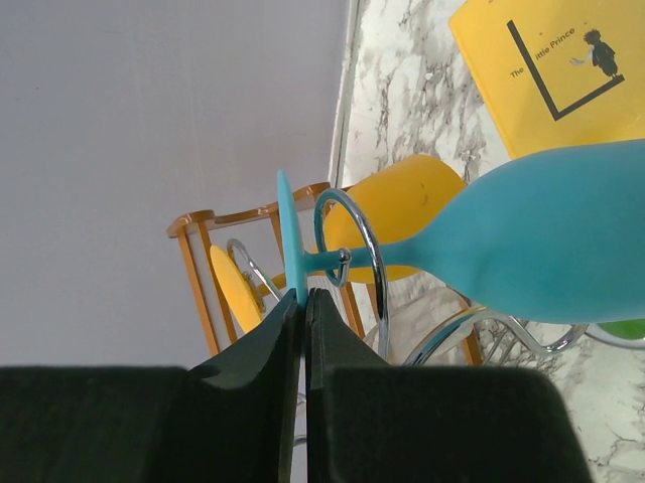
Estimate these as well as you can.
Depth-wise, the surface at (291, 169) or the surface at (411, 69): which comes first?
The surface at (411, 69).
farther from camera: the surface at (36, 329) or the surface at (629, 278)?
The surface at (36, 329).
Could you estimate how far the surface at (399, 173) is from the camera?
28 centimeters.
Looking at this photo, what's the depth of the surface at (88, 468)?
3 centimeters.
Give the depth of the surface at (456, 247) relative to the camera.
16 centimeters.
I need the actual distance from the surface at (629, 278) to the surface at (411, 69), not the on-screen one.
44 centimeters.
